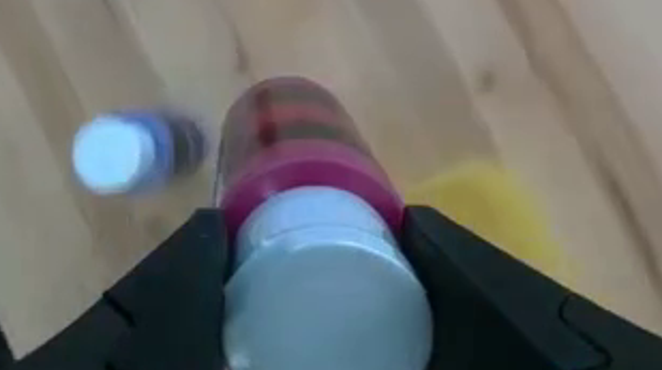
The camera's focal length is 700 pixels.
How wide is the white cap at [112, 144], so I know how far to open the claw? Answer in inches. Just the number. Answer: 1.2
